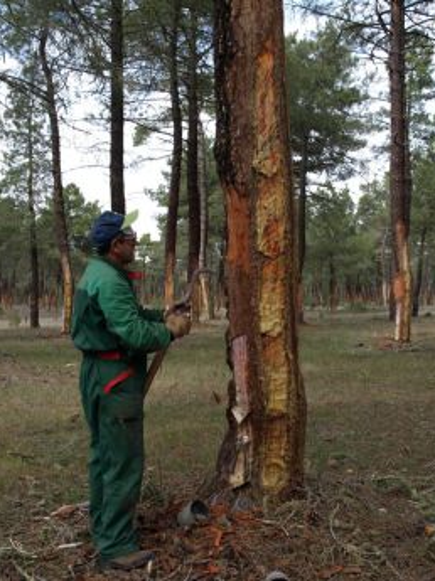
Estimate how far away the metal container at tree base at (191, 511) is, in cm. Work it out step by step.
Opposite edges: (178, 513), (209, 513)
Actual size ~ 18.6 cm
Size in pixels = 209 - 178 = 31 px
Focal length ~ 640 px
Distance = focal length * actual size / size in pixels = 640 * 18.6 / 31 = 384.0 cm
